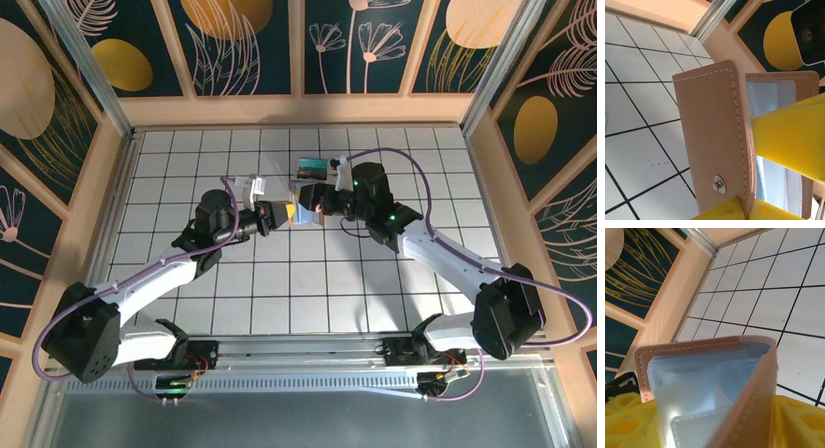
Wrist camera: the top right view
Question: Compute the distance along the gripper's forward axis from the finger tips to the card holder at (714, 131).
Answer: Looks like 1.5 centimetres.

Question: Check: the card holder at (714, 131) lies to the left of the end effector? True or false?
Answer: true

